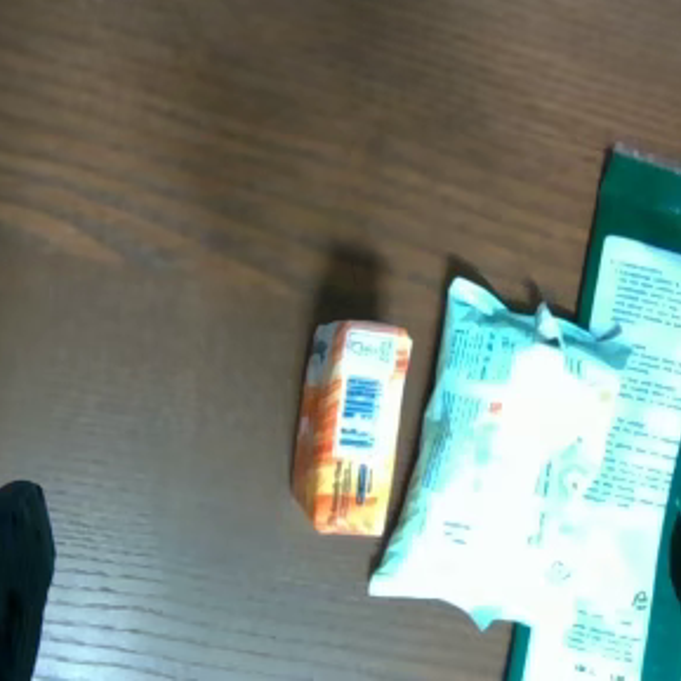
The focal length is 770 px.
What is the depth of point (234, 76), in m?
0.332
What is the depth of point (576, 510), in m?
0.321
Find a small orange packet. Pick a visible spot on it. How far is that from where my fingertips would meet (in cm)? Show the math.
Where the fingertips would meet: at (349, 529), depth ≈ 9.5 cm
Small orange packet: at (359, 354), depth ≈ 27.5 cm
Ahead = object depth - fingertip depth = 27.5 - 9.5 = 18.0 cm
Right of the fingertips ≈ 0.2 cm
Down from the fingertips ≈ 0.1 cm
Straight-line distance = √(ahead² + right² + down²) = √(18.0² + 0.2² + 0.1²) = 18.0 cm
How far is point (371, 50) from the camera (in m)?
0.347
